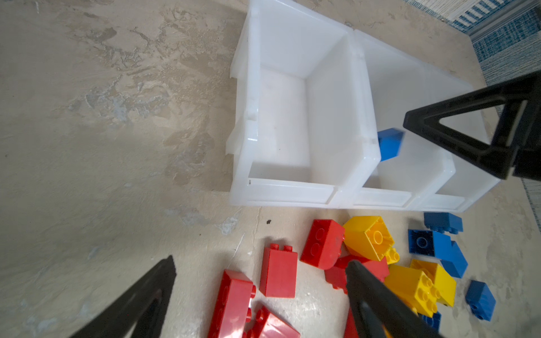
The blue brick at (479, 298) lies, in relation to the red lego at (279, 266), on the right side of it in the image.
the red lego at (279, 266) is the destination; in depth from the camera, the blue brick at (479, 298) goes closer
